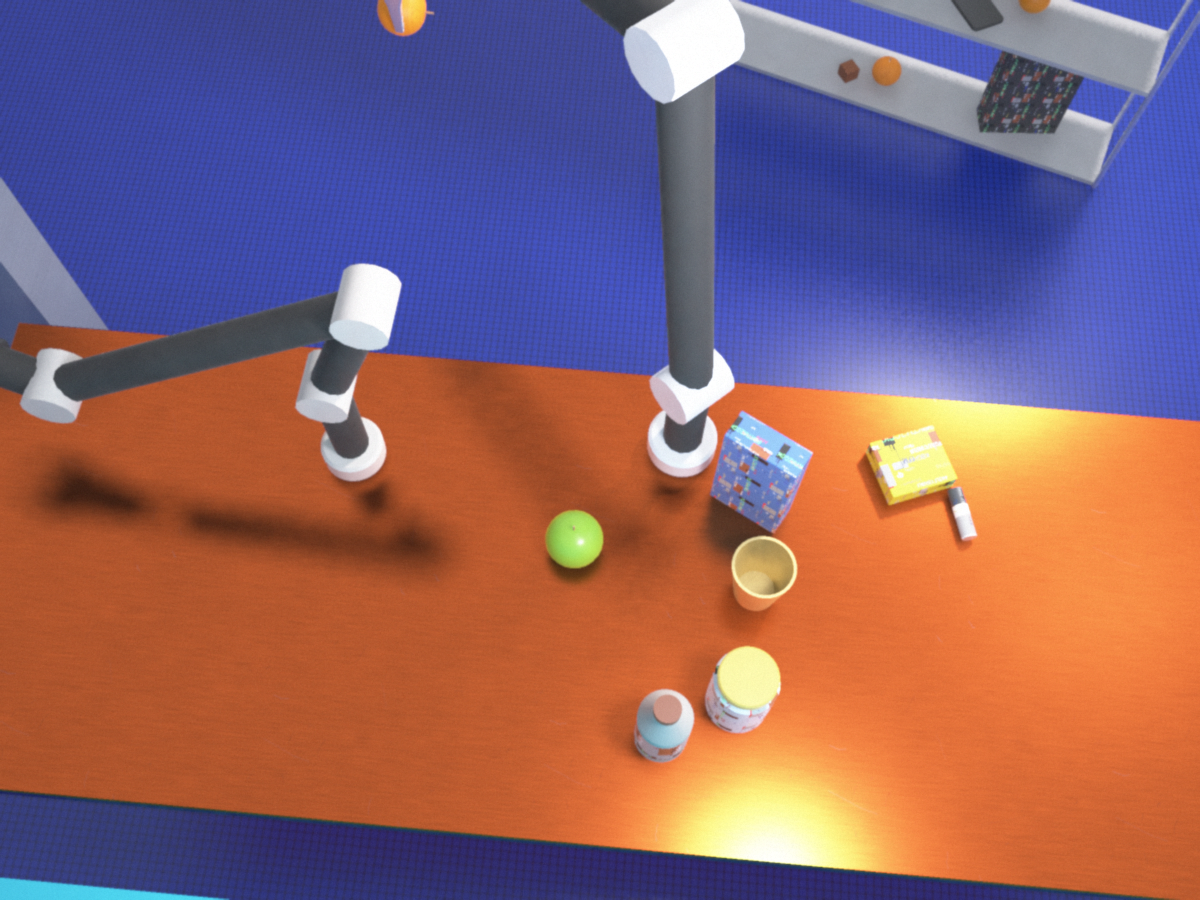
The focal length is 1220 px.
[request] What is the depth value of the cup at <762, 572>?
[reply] Around 148 centimeters.
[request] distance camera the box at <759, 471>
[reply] Approximately 138 centimeters.
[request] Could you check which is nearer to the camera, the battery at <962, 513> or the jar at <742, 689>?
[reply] The jar is closer.
